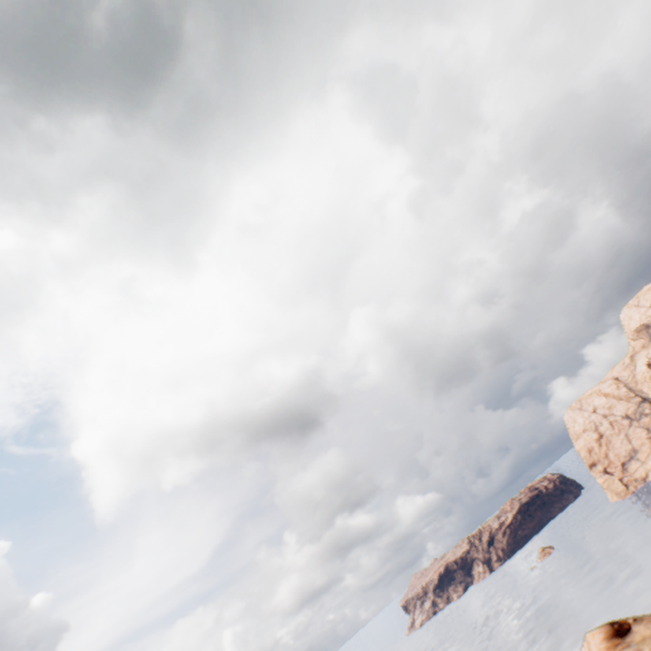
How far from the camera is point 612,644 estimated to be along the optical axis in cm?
1749

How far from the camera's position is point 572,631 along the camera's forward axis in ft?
246

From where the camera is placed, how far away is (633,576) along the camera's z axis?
76.3 m

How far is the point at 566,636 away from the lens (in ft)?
245

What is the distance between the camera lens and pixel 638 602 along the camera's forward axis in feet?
221
